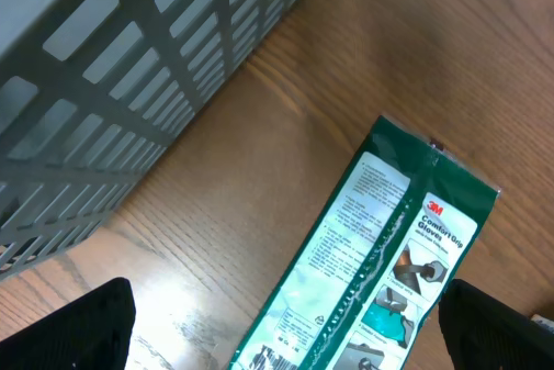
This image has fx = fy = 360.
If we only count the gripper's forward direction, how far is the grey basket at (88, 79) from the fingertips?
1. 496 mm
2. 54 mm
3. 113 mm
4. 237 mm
2

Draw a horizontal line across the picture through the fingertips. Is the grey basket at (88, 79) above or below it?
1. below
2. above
2

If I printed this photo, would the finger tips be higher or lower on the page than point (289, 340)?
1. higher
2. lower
1

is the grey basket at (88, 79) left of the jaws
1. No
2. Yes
2

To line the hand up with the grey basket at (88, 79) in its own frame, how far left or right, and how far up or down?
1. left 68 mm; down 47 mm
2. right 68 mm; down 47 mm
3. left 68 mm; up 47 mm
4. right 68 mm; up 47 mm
3

